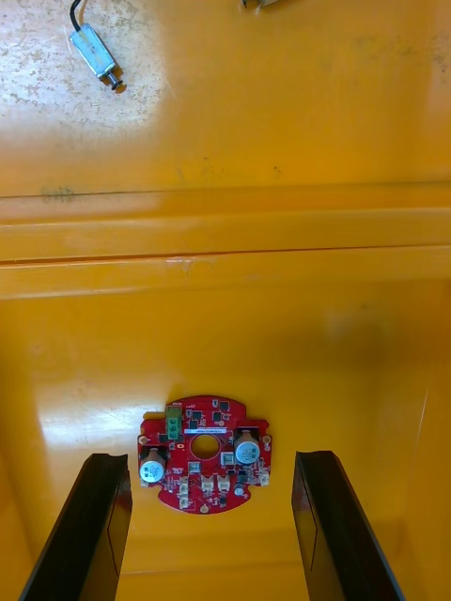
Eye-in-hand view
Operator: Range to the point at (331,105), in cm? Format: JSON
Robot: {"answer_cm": 18.9}
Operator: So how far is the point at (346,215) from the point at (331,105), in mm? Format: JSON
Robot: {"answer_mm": 81}
